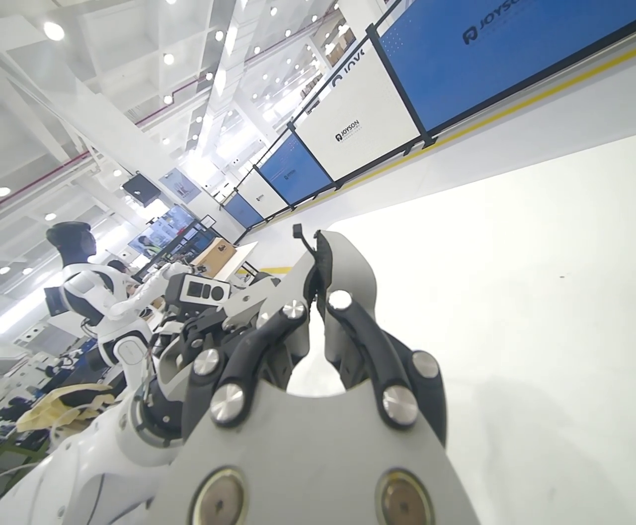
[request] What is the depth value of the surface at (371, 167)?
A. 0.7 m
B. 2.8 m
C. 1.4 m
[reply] B
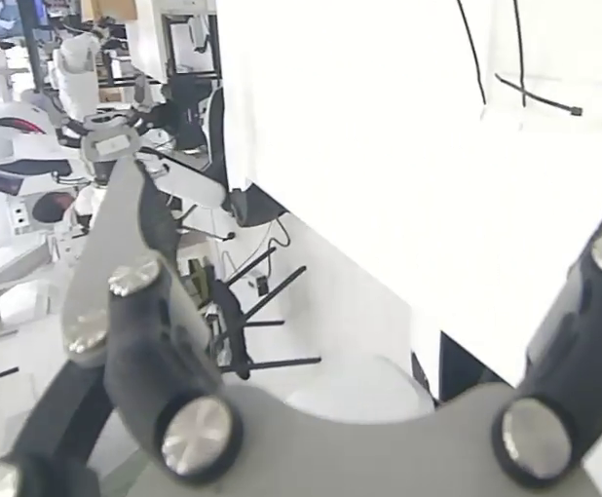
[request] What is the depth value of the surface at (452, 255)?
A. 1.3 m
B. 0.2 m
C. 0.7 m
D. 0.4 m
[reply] D
